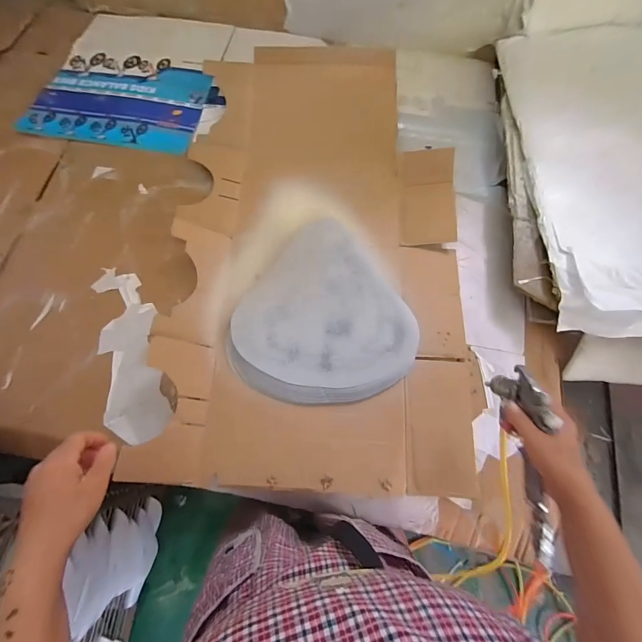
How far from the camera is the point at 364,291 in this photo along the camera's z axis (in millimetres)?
686

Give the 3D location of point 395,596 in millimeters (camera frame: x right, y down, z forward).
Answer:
(57, 212, 266)

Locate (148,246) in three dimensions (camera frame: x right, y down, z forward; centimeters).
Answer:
(-36.5, -15.8, 73.2)

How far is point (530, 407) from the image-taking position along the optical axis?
0.45 metres

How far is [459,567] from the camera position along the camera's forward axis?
3.792 feet

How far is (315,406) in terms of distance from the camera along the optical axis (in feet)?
2.04

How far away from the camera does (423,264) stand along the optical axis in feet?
2.39

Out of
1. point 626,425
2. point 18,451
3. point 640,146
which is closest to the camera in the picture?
point 18,451

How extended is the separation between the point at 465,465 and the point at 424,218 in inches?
19.76

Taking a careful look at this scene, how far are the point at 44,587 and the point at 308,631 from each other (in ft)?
0.80

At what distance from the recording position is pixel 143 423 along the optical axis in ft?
2.02

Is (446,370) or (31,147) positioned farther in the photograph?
(31,147)

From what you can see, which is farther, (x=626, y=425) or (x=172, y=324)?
(x=626, y=425)

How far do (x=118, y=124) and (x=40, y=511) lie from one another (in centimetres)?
88.2

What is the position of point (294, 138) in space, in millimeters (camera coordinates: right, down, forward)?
(-66, -449, 849)

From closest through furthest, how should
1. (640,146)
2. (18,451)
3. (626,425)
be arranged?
(18,451) < (640,146) < (626,425)

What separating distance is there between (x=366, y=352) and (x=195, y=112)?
746mm

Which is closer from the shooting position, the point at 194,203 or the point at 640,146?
the point at 194,203

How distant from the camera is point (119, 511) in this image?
898mm

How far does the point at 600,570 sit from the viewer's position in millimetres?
339

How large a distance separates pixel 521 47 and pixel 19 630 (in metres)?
1.33

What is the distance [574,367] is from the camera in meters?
0.69

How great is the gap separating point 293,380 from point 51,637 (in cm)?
41.0
